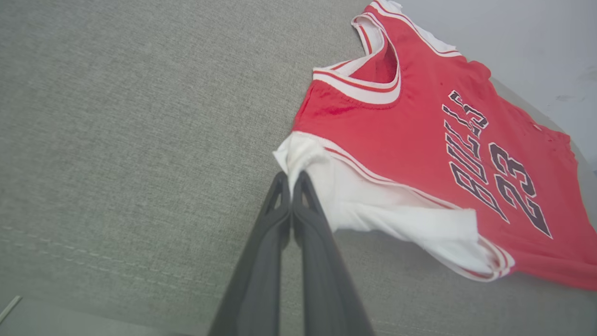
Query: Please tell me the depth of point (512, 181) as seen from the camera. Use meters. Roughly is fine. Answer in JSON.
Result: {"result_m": 0.27}
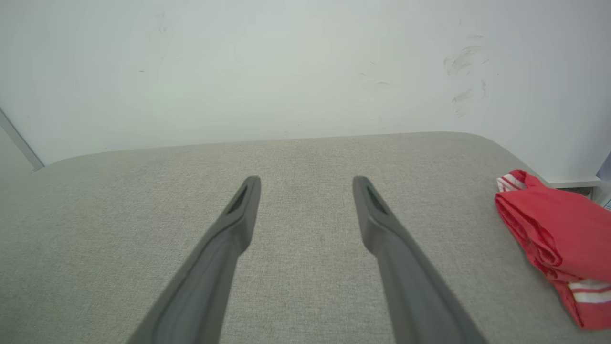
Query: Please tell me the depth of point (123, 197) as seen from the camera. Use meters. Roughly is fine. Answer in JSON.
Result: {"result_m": 0.39}
